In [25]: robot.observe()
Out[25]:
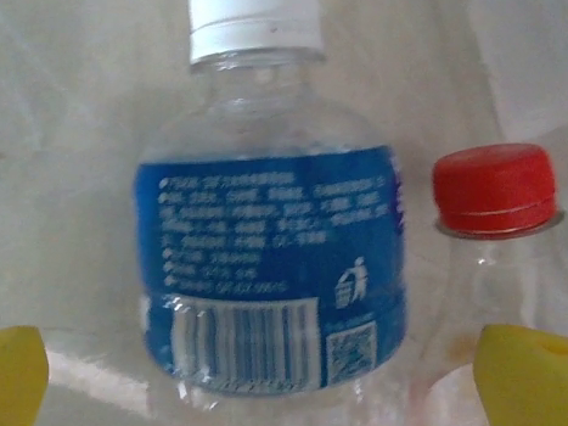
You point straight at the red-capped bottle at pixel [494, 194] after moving 2 inches to the right and 1 inch up.
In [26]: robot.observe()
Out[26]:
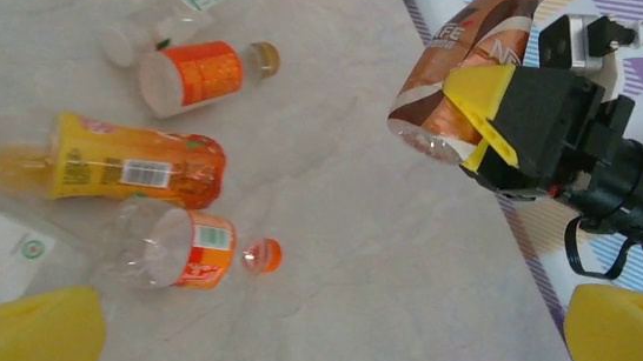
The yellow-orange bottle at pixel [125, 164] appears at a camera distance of 13 inches.
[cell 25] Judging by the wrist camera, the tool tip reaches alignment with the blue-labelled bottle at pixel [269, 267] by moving up.
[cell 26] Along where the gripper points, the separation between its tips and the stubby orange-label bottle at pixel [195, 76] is 12 inches.
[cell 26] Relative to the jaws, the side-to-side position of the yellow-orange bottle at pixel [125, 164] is 6 inches to the left.
